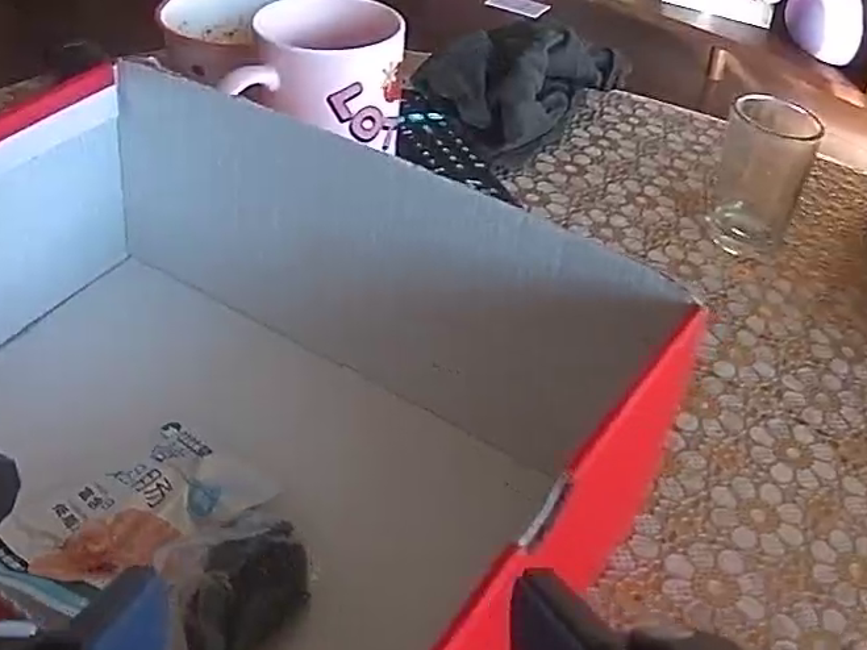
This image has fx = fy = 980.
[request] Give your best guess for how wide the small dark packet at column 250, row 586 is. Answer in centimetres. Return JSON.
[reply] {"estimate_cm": 3.3}
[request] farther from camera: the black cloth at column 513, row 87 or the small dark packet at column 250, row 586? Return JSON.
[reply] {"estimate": "black cloth"}
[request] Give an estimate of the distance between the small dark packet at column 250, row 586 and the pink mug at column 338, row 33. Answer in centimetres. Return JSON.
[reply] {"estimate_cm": 32.7}
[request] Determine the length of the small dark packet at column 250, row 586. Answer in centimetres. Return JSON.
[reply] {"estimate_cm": 5.1}
